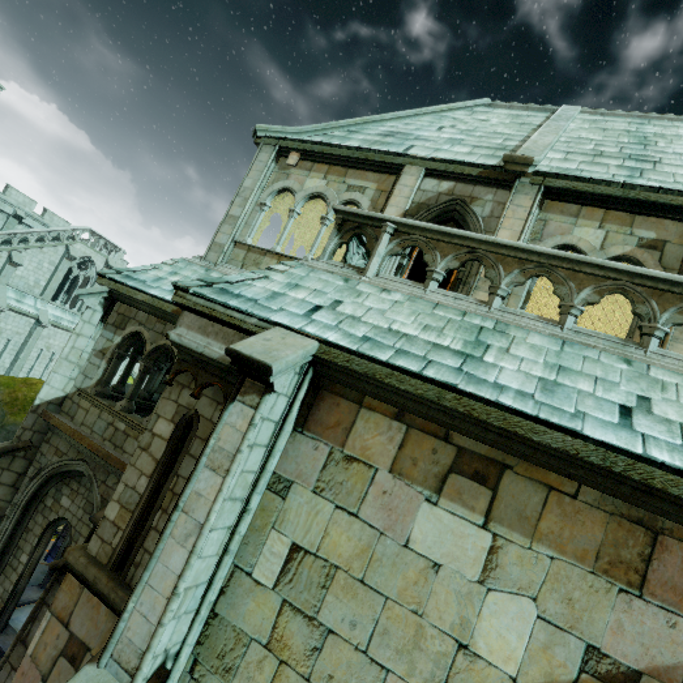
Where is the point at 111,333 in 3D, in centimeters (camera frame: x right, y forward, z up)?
(-567, 1021, 19)

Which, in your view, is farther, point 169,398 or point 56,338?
point 56,338

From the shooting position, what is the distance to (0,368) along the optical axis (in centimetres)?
2978

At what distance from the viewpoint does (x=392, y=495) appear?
494cm

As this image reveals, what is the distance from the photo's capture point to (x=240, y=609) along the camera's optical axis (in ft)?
16.6

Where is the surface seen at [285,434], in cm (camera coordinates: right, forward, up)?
(-73, 539, -121)

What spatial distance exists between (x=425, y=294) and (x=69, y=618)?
22.8 ft

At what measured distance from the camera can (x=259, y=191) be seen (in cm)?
1154

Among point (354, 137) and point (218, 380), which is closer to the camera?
point (218, 380)

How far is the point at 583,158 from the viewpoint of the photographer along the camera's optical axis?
9.79 meters

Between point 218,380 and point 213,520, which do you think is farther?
point 218,380

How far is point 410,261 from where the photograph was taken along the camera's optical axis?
377 inches

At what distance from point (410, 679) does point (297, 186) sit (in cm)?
1053

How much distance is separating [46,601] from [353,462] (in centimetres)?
571

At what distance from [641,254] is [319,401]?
6.88m

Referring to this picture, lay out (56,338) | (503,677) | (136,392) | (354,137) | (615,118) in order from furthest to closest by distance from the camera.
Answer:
(56,338) → (615,118) → (354,137) → (136,392) → (503,677)

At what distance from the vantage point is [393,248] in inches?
278

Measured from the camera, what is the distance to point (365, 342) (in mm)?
5418

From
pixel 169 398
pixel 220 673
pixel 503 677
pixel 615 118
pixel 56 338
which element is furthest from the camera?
pixel 56 338

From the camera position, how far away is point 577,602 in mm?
4088

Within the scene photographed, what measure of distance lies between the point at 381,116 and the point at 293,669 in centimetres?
1395

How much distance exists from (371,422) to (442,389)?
1023 millimetres

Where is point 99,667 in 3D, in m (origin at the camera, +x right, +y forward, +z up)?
(-2.74, 4.58, -3.70)
